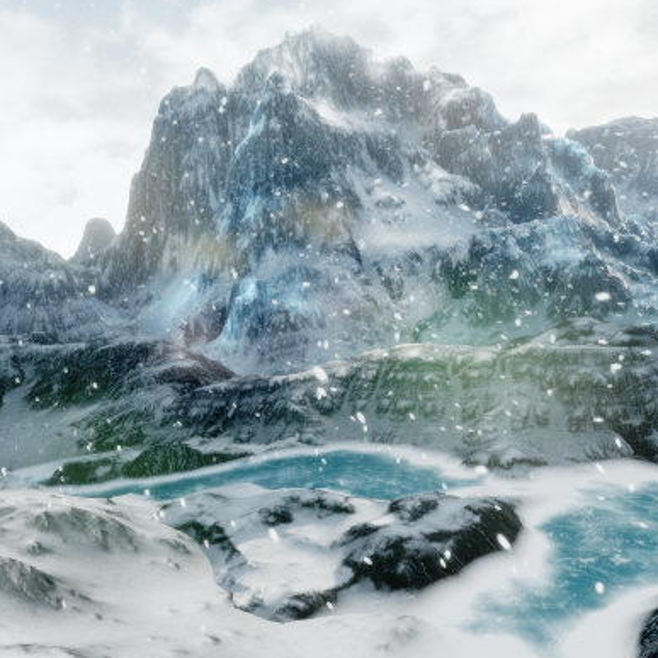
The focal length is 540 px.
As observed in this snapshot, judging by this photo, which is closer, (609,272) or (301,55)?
(609,272)

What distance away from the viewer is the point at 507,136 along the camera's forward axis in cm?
4186

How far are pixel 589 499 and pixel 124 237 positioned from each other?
45195mm

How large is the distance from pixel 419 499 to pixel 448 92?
4625cm

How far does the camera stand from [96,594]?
5.51 m

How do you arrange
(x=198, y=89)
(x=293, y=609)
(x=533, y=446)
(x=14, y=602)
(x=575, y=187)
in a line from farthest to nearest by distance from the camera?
(x=198, y=89) → (x=575, y=187) → (x=533, y=446) → (x=293, y=609) → (x=14, y=602)

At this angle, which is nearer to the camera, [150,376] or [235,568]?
[235,568]

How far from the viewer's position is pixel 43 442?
1358 cm

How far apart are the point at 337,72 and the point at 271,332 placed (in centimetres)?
3488

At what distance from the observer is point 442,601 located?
606 cm

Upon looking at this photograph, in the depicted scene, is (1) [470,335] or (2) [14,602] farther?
(1) [470,335]

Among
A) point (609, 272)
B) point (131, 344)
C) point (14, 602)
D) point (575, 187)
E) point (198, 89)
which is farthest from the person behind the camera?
point (198, 89)

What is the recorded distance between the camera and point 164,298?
39.0 m

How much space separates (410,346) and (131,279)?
35458 mm

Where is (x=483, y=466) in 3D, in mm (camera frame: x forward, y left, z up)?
(9495, -2460, -2184)

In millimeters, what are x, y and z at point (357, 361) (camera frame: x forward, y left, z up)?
(14739, -691, -781)

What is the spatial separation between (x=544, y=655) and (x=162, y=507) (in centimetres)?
580

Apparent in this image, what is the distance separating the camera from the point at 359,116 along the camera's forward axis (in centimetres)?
4668

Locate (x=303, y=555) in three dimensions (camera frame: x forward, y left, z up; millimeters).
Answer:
(6957, 355, -2717)

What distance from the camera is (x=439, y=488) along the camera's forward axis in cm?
935

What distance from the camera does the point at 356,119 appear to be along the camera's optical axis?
46.1m

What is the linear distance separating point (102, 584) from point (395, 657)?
9.97 feet

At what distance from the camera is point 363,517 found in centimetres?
765
